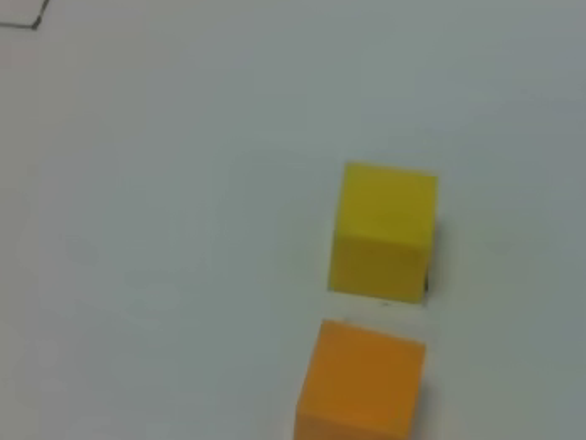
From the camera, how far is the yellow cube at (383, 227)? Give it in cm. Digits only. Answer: 41.0
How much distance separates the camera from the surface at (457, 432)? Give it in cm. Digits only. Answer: 39.4
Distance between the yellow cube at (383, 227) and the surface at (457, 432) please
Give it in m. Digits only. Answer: 0.086
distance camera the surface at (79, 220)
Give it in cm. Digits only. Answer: 45.3
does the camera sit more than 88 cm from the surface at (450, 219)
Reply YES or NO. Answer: NO.
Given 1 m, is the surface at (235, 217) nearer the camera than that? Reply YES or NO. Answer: YES.
